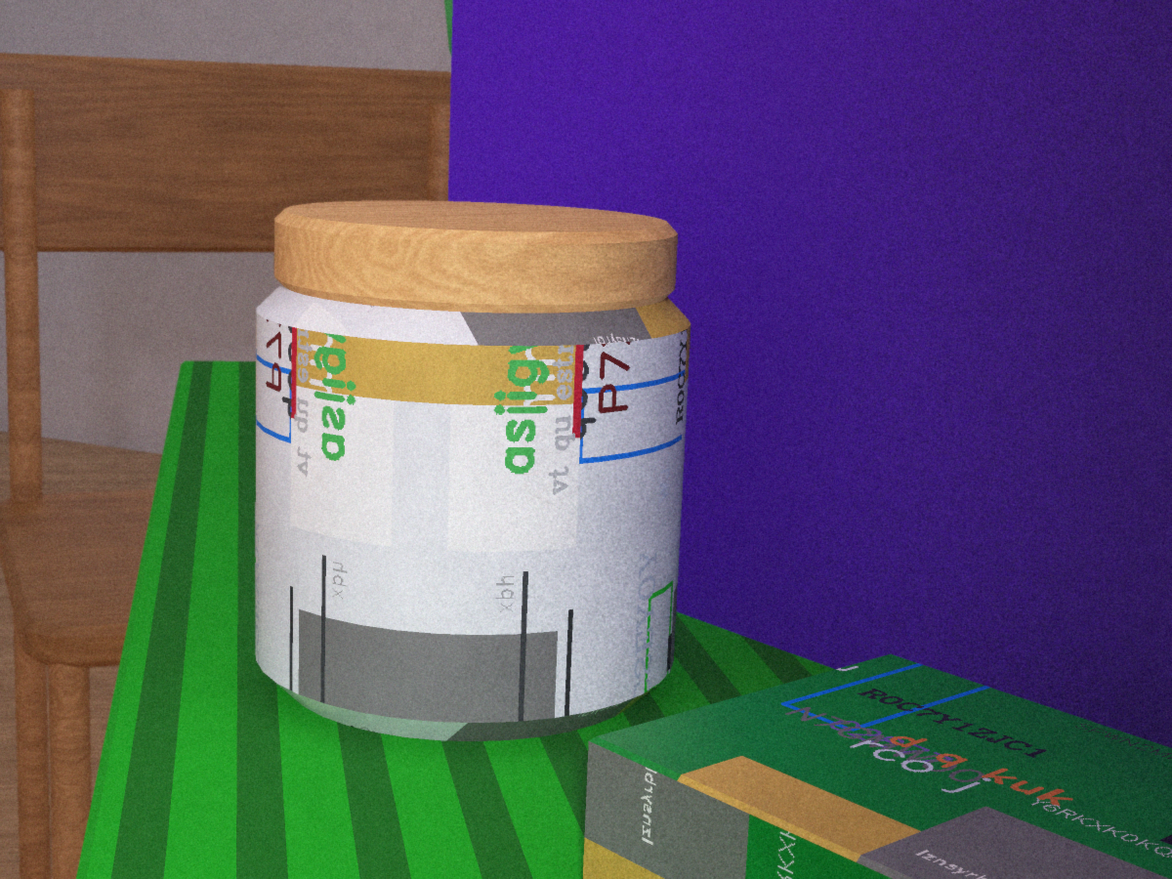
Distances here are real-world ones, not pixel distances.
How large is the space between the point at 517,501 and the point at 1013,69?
0.414 ft

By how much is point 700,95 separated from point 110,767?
7.75 inches

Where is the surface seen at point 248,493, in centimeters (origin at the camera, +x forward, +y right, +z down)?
(52.9, -10.1, 1.6)

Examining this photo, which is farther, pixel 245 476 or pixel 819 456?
pixel 245 476

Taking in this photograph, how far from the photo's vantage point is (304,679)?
340 mm

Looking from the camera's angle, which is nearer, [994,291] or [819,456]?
[994,291]

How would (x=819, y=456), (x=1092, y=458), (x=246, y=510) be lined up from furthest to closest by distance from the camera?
(x=246, y=510) → (x=819, y=456) → (x=1092, y=458)

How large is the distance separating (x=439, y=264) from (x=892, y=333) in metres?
0.103

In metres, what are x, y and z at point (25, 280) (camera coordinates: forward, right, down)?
(1.532, -0.486, -0.138)

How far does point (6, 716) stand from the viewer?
91.37 inches

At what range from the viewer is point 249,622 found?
0.405 metres

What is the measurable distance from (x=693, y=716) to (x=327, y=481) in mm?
91

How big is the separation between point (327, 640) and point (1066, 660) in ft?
0.467

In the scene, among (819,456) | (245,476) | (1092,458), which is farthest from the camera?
(245,476)

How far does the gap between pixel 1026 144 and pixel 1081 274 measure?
0.091ft

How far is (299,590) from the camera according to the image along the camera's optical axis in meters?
0.338

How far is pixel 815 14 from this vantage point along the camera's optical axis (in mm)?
375

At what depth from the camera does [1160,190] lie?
0.317 meters

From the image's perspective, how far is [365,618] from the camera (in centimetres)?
33.0

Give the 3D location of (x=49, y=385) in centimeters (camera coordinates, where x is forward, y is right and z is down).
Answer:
(403.3, -122.5, -12.4)

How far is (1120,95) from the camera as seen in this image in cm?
32.1

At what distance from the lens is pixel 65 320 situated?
398.3cm

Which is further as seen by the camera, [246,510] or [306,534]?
[246,510]
